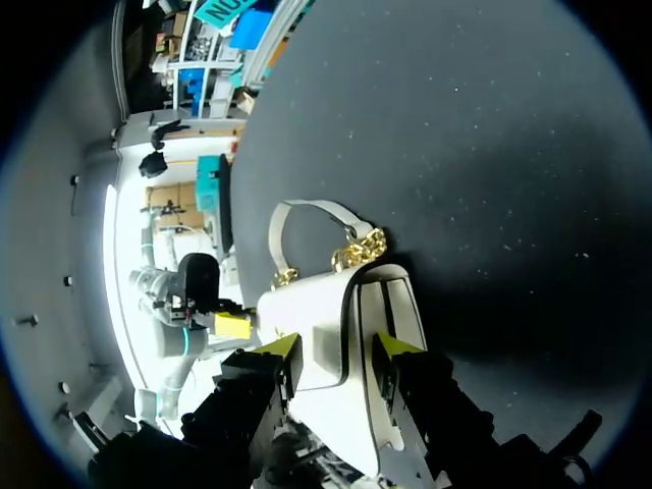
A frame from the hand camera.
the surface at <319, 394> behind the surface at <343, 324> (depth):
2.5 centimeters
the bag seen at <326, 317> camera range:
11.3 centimeters
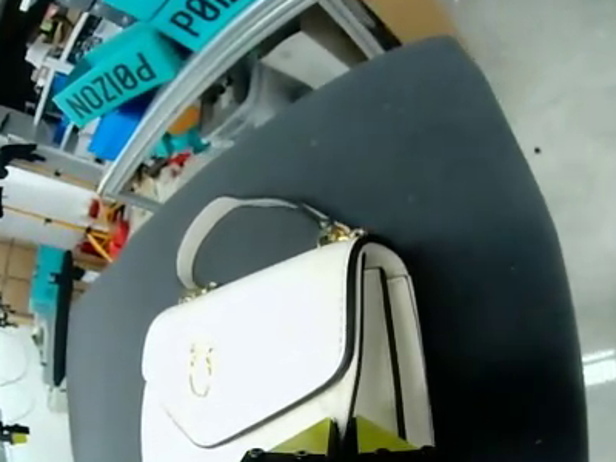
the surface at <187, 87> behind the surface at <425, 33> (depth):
14.2 centimeters
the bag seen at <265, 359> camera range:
14.5 centimeters
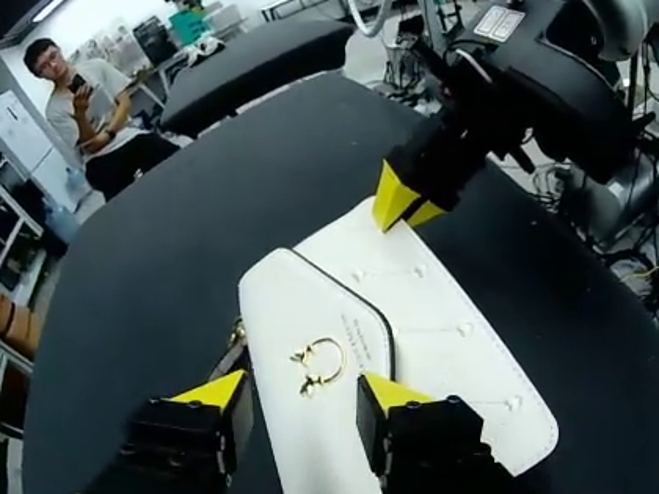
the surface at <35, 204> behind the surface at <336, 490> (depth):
248.0 centimeters
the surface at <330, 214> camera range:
32.9 centimeters
